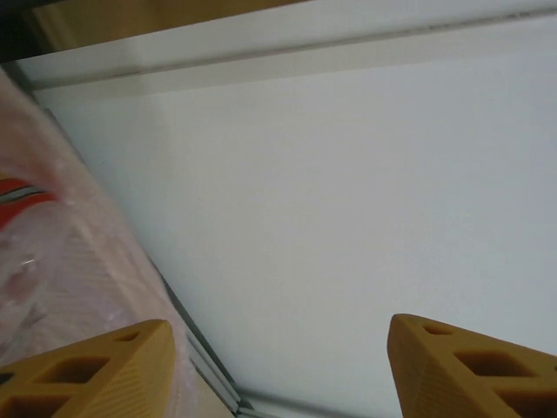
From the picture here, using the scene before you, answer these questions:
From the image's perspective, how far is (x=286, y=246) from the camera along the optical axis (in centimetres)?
52.1

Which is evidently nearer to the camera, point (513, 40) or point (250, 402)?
point (513, 40)

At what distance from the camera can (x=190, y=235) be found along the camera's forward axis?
22.66 inches

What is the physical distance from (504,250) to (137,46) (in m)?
0.487

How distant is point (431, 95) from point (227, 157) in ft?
0.804

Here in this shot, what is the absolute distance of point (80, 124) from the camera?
479 millimetres

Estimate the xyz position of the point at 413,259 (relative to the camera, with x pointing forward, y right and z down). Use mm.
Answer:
(458, 188, 71)

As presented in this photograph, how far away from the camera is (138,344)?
75 millimetres

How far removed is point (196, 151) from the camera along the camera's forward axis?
1.472 feet

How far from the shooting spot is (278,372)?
2.804 feet

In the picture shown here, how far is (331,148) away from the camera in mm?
385

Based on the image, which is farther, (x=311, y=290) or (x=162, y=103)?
(x=311, y=290)

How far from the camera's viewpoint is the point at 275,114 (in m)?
0.379

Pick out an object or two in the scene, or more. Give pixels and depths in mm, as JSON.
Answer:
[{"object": "white wall", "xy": [348, 192], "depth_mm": 418}]

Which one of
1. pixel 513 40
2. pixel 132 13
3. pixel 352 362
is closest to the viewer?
pixel 513 40

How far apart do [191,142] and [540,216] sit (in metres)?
0.413

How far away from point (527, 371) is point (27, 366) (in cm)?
9.6

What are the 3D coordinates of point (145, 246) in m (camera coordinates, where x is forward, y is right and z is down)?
(0.639, -0.244, 0.076)
